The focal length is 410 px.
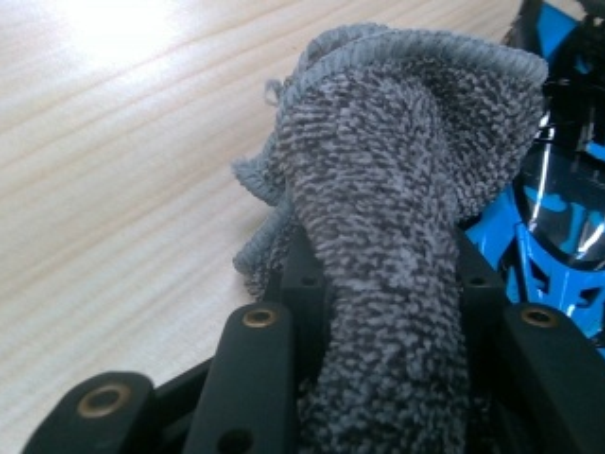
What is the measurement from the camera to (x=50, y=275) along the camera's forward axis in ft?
0.386

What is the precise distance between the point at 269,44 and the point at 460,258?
12.8 cm

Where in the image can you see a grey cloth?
(399,190)

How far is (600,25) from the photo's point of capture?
14.4cm

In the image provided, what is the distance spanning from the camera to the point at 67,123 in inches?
5.51

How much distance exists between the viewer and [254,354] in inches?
2.43

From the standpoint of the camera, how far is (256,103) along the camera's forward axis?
0.151 meters

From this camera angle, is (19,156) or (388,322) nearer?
(388,322)

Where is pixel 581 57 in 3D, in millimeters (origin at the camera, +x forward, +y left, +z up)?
(136, -98, 60)

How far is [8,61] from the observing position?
149mm

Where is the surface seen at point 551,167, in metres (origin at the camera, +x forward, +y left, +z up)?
(0.117, -0.075, 0.018)

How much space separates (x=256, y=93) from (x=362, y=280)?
0.107 metres

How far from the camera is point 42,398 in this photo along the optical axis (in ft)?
0.342

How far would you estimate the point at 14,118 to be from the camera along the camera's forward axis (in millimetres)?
139

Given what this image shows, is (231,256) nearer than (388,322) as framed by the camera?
No

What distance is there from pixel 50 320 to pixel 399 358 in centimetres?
9.6

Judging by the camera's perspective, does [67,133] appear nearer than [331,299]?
No

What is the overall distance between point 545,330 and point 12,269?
0.130 m
